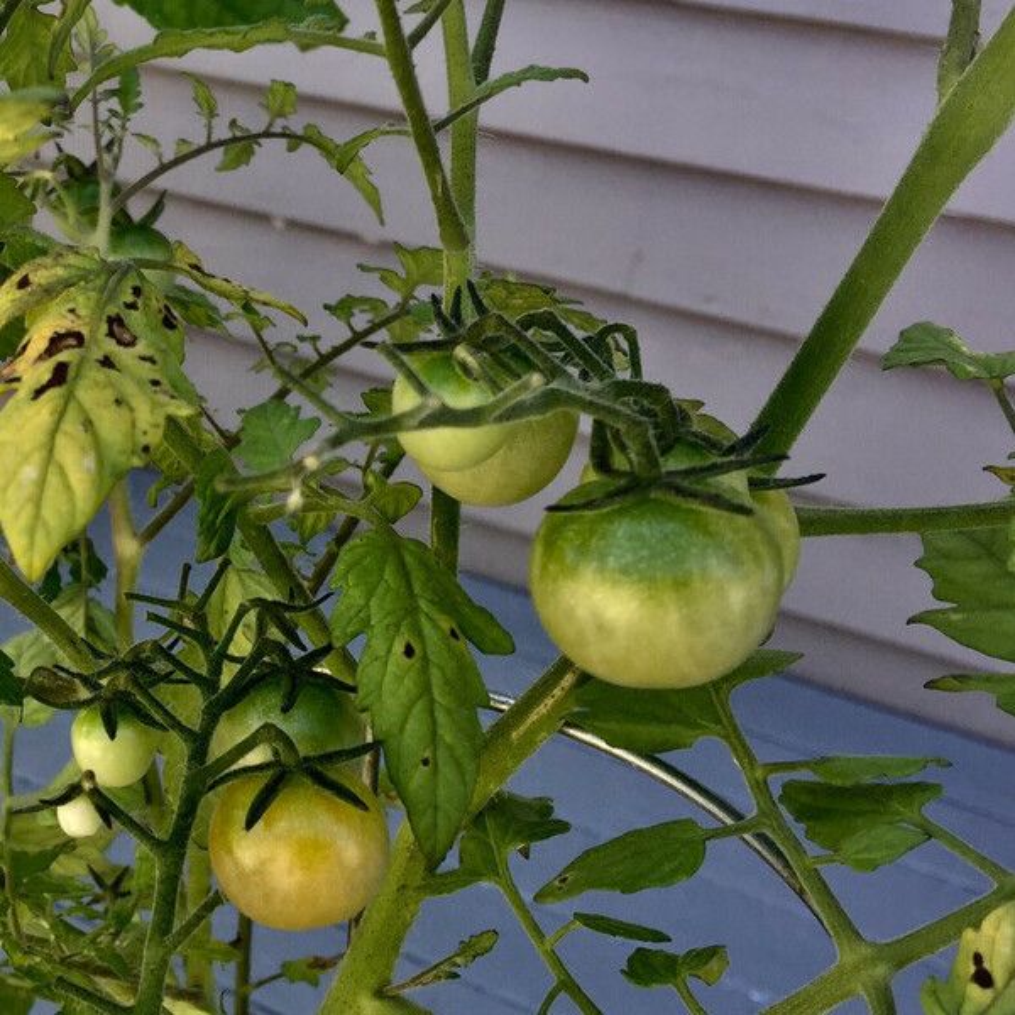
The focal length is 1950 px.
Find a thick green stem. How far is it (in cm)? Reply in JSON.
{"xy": [411, 863], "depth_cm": 51.8}
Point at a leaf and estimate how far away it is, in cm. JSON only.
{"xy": [416, 675], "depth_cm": 45.6}
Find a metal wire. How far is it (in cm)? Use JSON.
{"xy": [682, 790], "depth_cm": 61.5}
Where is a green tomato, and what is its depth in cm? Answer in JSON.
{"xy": [655, 591], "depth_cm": 39.0}
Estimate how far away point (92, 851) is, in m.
0.702
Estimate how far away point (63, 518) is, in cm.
40.4
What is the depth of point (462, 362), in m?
0.401
